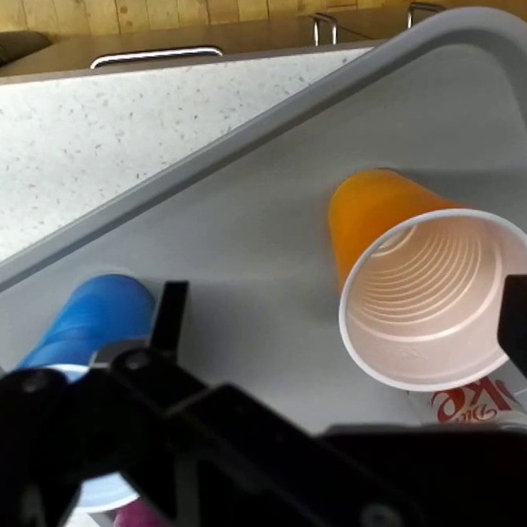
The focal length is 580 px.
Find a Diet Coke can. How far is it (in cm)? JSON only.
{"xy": [479, 403], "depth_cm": 32.4}
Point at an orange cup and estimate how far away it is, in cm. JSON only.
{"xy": [427, 251], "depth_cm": 34.9}
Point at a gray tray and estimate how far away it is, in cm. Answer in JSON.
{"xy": [444, 109], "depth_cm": 34.4}
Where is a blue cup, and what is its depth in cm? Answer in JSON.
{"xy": [107, 312], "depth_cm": 32.5}
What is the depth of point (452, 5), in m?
1.158
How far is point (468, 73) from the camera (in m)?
0.336
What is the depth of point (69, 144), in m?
0.343
